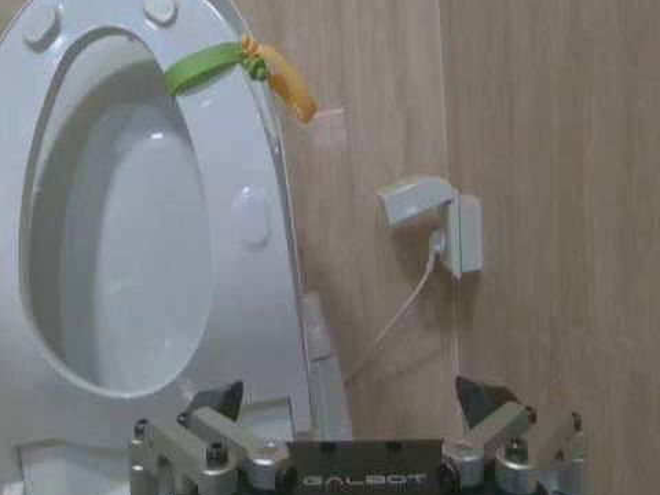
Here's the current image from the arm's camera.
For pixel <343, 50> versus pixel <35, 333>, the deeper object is pixel <343, 50>.
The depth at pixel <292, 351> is 0.47 m.
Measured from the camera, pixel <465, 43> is 0.82 m away.
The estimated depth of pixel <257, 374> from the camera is 0.47 m.
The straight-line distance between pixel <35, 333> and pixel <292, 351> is 0.27 m.
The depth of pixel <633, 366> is 0.45 m.
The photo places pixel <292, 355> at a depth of 0.47 m.
